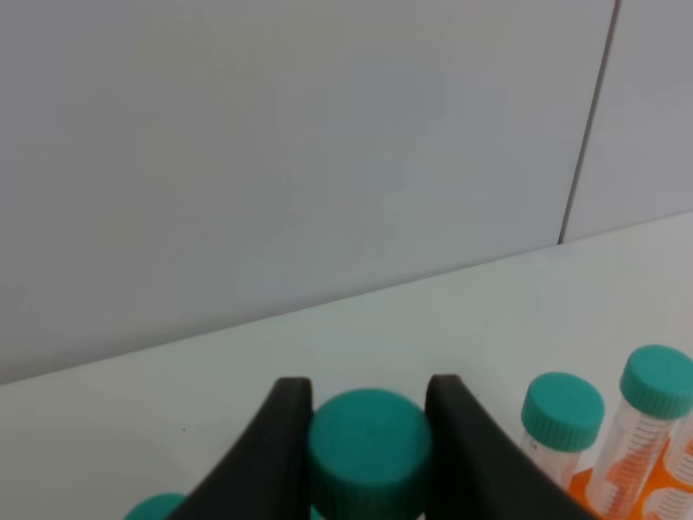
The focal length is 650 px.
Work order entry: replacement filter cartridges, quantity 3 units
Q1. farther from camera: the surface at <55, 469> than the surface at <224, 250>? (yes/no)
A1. No.

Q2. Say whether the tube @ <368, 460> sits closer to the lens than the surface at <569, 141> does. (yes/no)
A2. Yes.

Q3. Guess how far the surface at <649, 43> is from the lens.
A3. 15.8 inches.

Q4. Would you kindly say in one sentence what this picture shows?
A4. It shows a dark gripper with a teal cap between its fingers, near several teal-capped clear tubes on a pale surface.

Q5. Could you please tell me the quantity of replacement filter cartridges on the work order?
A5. 3 units

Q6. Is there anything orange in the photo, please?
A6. Yes, there is.

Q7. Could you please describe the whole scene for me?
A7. A dark two-fingered gripper reaches in from the bottom of the view, with a round teal cap between its fingers. To the right are clear tubes with teal caps and an orange object around or behind them, and another teal cap is partly visible at the lower left. They are on a pale surface in front of a plain light grey panel.

